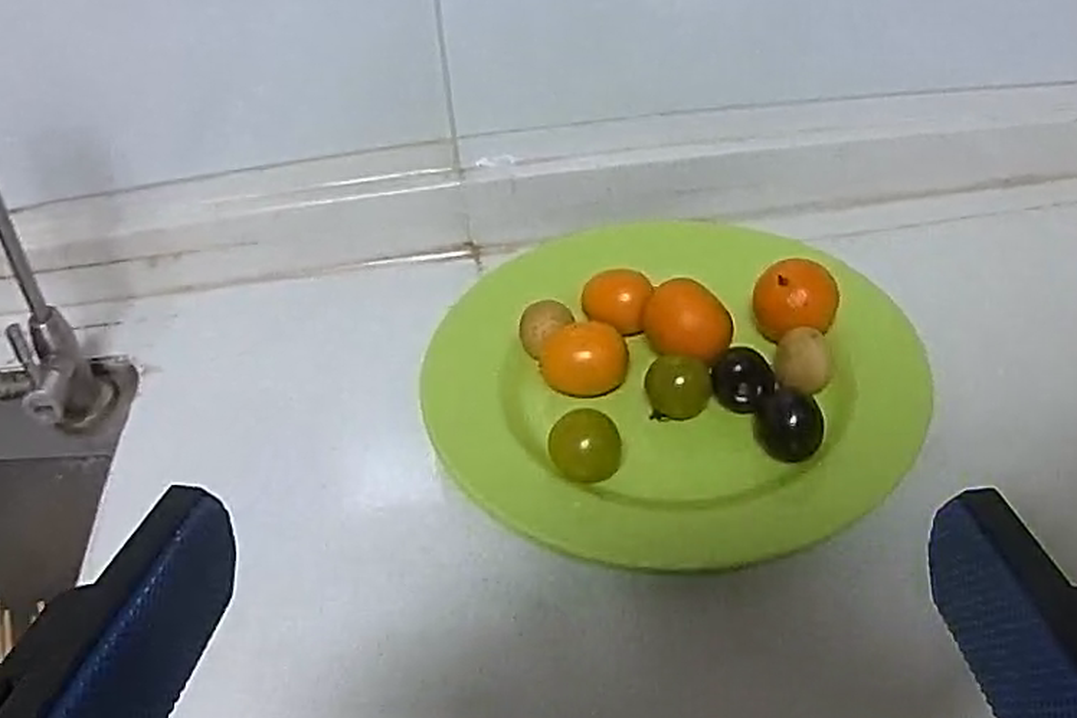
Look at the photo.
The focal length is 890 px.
Q1. Can you estimate how wide the green plate at pixel (691, 495) actually is? In meters, please.
A1. 0.215

Q2. What's the spatial distance between the large orange at pixel (683, 320) and the green plate at pixel (691, 495)? In meters, please.
A2. 0.077

Q3. Compute the depth of the green plate at pixel (691, 495) in camera coordinates. In meters, please.
A3. 0.331

